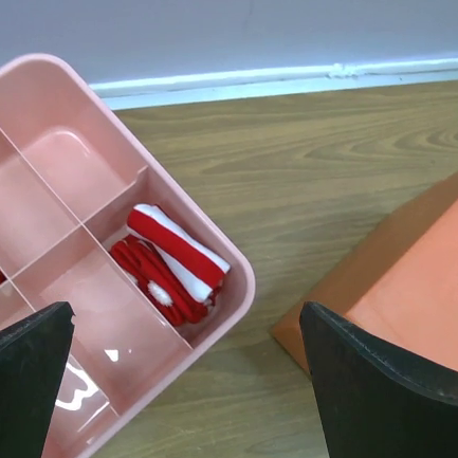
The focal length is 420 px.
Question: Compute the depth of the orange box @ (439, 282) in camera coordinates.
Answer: About 21.3 cm.

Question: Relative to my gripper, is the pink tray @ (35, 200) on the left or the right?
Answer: Left.

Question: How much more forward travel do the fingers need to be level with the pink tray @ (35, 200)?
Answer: About 18.0 cm.

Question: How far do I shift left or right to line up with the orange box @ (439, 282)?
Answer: 13.0 cm to the right.

